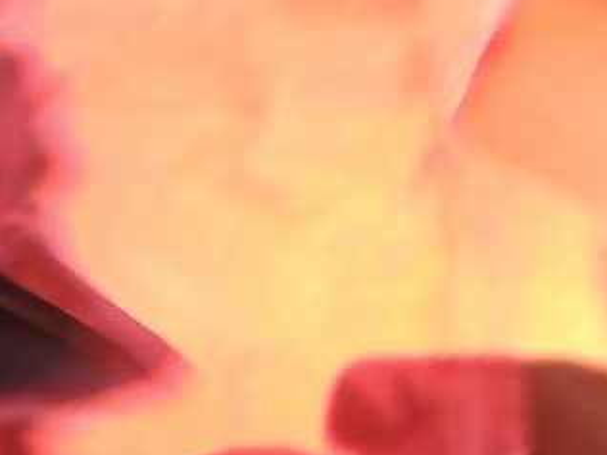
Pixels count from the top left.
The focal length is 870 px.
Which would the camera see as farther away: pixel (218, 244) or pixel (396, 398)? Answer in a sentence. -> Pixel (218, 244) lies farther out.
How far apart are pixel (342, 240) and pixel (89, 73) in real space, point to point? A rough figure will do. Tell me briefly. -> About 0.14 m apart.
pixel (342, 240) or pixel (89, 73) nearer to camera
Answer in a sentence. -> Pixel (342, 240) is nearer the lens.
How far away from the viewer does pixel (335, 417) sit? A rough figure will do. Answer in a sentence. -> Pixel (335, 417) sits about 0.28 m away.
Say how far pixel (396, 398) is from pixel (218, 244). A rough figure will do. Tell me briefly. -> Straight line: 0.09 m.
What is the distance between the camera and pixel (486, 167)? A rough figure will do. Tell me briefly. -> About 0.29 m.
What's the range from the camera to pixel (354, 129)? A rough figure will do. Tell me briefly. -> 0.31 m.
